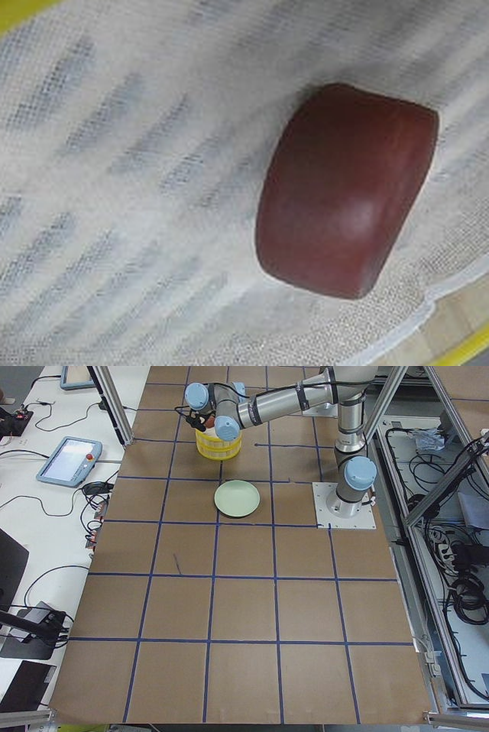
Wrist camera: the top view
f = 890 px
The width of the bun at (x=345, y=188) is 42 millimeters.
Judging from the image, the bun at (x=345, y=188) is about 63 millimeters long.
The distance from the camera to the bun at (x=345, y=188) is 242 millimeters.
